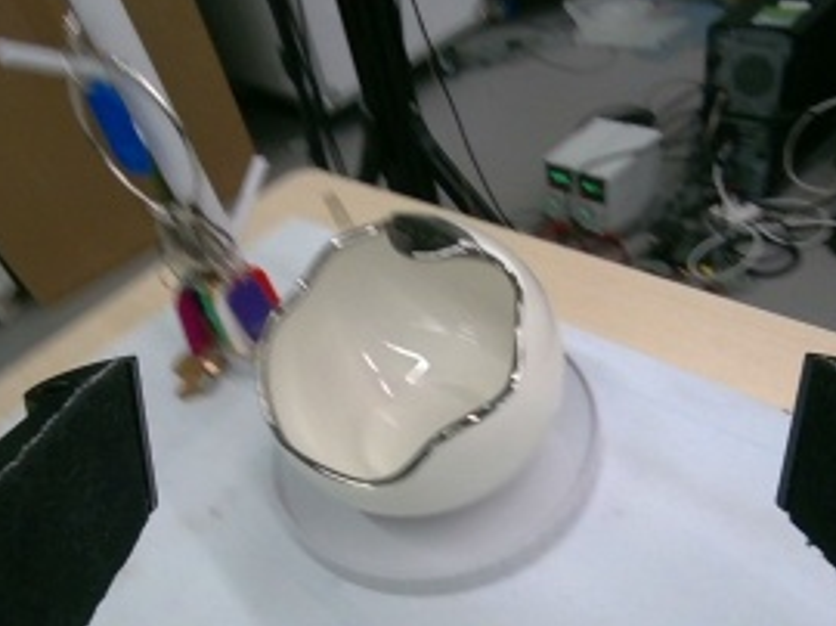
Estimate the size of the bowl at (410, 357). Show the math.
Actual size ≈ 12.1 cm
Opposite edges: (330, 494), (494, 246)
Apparent size = √((494 - 330)² + (494 - 246)²) = 297 px
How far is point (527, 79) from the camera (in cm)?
214.6
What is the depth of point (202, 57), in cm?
173.5
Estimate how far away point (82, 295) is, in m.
1.773
